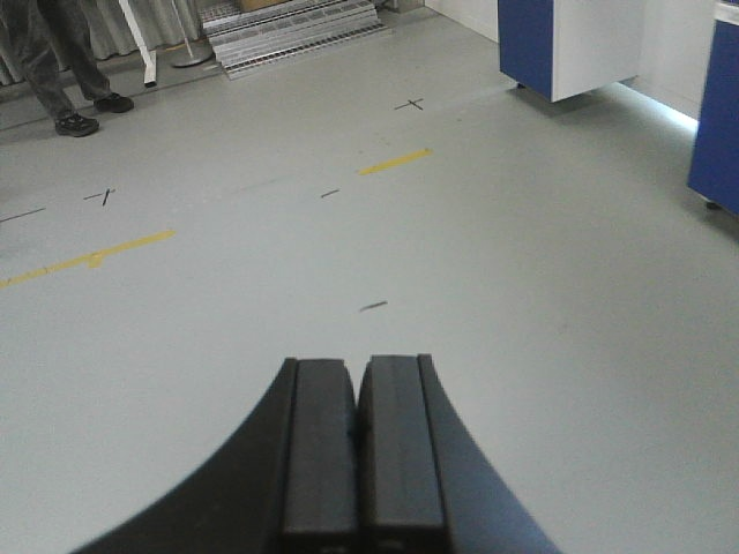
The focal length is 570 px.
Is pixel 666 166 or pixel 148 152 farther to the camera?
pixel 148 152

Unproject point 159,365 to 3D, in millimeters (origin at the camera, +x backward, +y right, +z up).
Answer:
(-1435, -491, -286)

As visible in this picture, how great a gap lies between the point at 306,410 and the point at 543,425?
109.7 centimetres

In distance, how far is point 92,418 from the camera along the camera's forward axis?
1.332 m

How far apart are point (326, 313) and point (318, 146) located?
100.0cm

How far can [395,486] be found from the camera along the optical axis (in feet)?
0.337

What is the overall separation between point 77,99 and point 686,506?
345.9cm

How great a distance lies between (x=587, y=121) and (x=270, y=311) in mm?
1335

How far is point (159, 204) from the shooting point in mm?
2128

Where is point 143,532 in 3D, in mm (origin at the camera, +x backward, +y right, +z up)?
(-85, -31, -42)

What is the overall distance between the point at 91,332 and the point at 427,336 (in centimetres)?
93.1

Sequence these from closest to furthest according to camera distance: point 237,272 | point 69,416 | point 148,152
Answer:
point 69,416 < point 237,272 < point 148,152

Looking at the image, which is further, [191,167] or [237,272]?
[191,167]

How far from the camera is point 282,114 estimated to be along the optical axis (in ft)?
8.594

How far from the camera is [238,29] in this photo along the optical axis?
3.368 metres

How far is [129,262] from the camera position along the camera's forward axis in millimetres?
1842

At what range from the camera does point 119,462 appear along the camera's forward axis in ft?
3.999

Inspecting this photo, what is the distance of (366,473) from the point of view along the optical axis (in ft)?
0.357

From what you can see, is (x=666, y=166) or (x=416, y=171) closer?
(x=666, y=166)

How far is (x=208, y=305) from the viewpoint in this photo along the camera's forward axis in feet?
5.231

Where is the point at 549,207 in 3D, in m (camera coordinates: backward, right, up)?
(-1.677, 0.567, 0.130)

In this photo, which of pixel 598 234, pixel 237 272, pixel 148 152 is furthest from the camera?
pixel 148 152

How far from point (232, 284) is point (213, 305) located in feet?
0.297
